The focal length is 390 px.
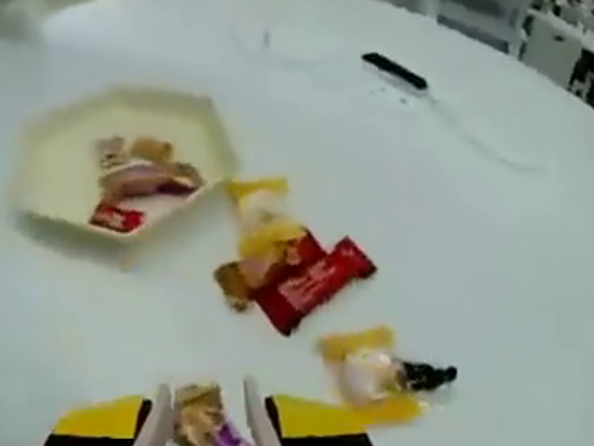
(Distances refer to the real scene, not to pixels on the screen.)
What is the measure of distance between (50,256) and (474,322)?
1.130ft

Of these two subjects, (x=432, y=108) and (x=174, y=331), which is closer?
(x=174, y=331)

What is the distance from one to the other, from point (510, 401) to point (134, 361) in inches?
11.06

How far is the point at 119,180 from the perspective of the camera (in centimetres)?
29.5

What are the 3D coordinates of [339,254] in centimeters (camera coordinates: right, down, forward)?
(3.3, 2.4, 29.6)

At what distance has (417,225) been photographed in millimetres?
352

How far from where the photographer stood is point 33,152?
0.304 m

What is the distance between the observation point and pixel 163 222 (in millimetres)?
279

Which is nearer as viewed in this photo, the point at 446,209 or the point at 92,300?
the point at 92,300

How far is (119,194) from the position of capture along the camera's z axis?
29.3 centimetres

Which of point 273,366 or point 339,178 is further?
point 339,178

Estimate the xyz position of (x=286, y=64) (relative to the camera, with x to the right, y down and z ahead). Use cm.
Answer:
(-0.8, -22.8, 53.0)

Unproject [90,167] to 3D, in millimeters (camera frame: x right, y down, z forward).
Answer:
(-188, -52, 318)

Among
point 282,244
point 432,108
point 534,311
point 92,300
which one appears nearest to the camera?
point 92,300

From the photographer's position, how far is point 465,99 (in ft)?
1.892

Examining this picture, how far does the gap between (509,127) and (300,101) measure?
35.6 cm

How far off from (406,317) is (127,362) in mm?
203

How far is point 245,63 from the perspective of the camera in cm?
51.5

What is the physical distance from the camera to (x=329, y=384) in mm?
237

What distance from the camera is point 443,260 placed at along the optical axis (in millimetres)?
330

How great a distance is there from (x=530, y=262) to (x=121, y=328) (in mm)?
384

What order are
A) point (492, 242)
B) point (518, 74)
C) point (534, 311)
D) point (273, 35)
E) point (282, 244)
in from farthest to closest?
1. point (518, 74)
2. point (273, 35)
3. point (492, 242)
4. point (534, 311)
5. point (282, 244)

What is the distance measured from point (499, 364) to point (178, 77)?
0.480 metres
